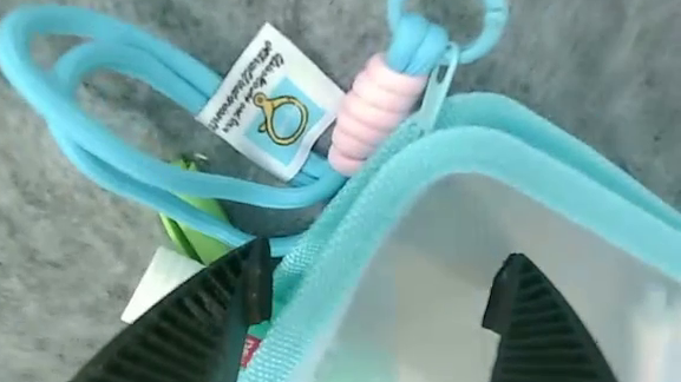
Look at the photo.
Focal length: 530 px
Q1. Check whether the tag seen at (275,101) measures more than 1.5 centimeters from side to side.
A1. Yes

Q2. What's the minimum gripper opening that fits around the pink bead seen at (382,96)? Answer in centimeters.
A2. 1.3

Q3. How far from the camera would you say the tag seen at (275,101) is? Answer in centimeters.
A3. 12.8

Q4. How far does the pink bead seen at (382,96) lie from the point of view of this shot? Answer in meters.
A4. 0.118

